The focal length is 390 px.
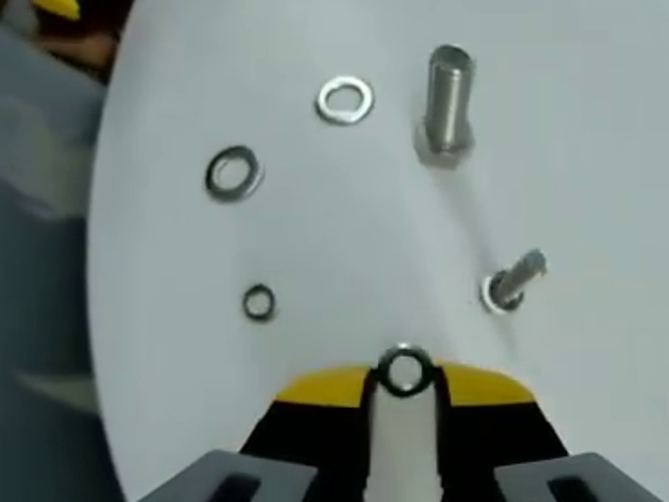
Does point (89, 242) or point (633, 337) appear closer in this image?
point (633, 337)

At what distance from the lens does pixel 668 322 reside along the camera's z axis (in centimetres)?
14.5

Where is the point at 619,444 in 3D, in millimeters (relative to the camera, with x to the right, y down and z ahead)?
(132, 103, 134)

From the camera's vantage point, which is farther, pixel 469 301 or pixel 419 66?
pixel 419 66

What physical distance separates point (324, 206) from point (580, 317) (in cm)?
14.2

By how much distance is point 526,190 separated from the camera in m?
0.182

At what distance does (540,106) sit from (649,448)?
208 mm

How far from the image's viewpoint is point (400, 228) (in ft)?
0.621

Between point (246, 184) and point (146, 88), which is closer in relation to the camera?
point (246, 184)

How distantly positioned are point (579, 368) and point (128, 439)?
0.791 ft

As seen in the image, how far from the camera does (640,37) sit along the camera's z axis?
0.648 feet

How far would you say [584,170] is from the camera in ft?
0.585

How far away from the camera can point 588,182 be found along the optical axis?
0.176m

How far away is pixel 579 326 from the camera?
0.157 m

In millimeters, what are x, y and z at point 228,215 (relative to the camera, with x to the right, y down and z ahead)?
(-60, -18, 210)

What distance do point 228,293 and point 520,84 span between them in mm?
211

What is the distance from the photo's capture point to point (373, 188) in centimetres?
19.9

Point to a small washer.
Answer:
[406, 375]
